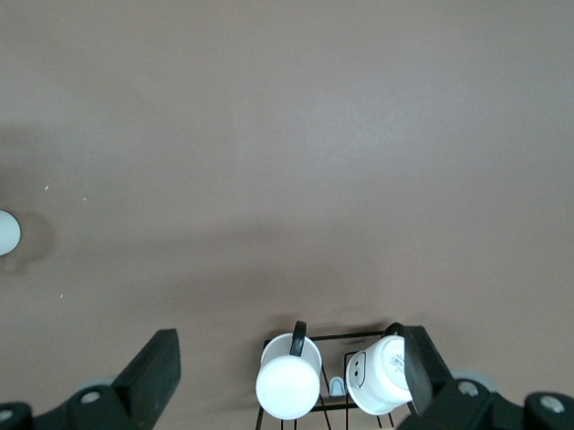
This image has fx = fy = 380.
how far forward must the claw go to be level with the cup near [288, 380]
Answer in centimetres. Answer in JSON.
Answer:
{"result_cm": 31.1}
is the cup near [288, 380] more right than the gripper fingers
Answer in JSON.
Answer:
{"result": false}
